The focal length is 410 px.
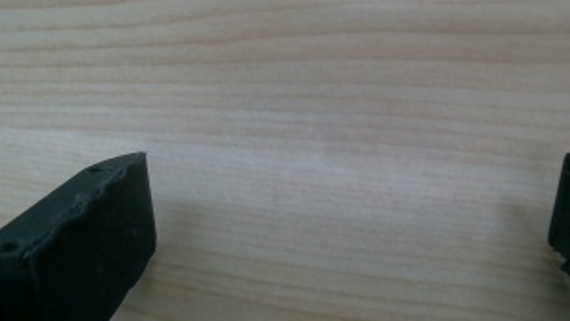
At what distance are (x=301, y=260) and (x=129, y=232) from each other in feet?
0.130

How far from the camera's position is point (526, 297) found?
9.2 cm

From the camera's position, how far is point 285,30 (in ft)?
0.398

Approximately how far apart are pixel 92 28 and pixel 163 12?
22 mm

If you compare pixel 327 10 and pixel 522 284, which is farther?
pixel 327 10

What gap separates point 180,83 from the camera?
0.118 m

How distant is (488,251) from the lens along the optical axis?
9.6 centimetres

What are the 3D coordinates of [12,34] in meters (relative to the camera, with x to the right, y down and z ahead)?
(-0.083, -0.039, 0.128)

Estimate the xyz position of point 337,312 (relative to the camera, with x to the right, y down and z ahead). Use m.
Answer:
(0.012, 0.035, 0.094)

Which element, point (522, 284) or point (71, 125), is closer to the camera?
point (522, 284)

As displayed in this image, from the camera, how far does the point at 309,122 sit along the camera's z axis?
11.1cm

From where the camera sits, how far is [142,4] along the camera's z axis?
0.421 ft

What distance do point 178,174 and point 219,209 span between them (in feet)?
0.049

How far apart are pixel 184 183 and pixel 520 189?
86mm

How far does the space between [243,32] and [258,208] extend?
0.054 meters

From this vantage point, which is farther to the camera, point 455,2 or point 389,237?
point 455,2

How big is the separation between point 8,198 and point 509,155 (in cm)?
13.0

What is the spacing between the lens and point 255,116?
0.112 metres

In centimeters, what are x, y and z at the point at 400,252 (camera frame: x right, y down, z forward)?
(2.8, 2.2, 9.7)

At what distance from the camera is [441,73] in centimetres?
11.3

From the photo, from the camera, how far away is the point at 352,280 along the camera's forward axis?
9.6cm
